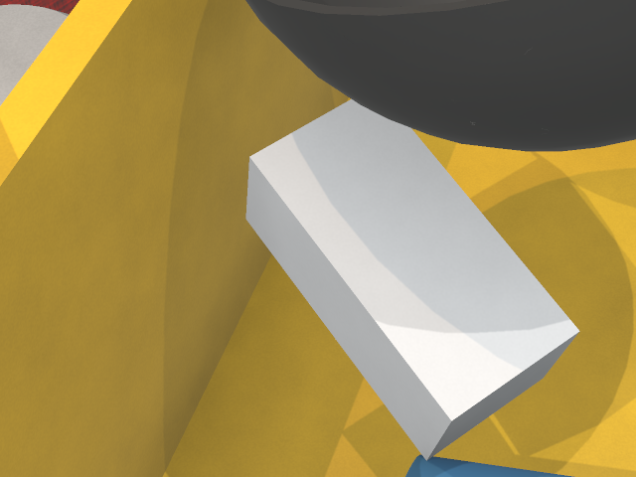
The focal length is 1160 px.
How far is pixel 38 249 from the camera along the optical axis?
0.904 ft

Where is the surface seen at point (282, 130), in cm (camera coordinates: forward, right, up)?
(42.9, -1.3, 4.0)

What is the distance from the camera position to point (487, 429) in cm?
39.7

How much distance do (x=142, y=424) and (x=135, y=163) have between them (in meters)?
0.09

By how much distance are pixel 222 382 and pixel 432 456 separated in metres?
0.12

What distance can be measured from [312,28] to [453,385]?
9.5 centimetres

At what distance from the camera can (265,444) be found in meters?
0.40

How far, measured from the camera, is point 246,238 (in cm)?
41.9

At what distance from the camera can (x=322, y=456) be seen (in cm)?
39.4

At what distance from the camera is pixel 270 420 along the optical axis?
40.4cm

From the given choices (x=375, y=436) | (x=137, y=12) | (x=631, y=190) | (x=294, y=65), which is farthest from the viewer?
(x=631, y=190)

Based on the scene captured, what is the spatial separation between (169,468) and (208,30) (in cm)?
15.0

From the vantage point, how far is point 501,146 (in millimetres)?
276

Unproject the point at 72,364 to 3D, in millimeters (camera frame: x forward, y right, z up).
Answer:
(307, -65, -33)

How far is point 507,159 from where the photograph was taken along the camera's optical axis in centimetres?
47.7

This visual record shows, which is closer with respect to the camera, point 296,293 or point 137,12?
point 137,12

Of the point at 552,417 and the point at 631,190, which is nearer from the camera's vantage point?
the point at 552,417
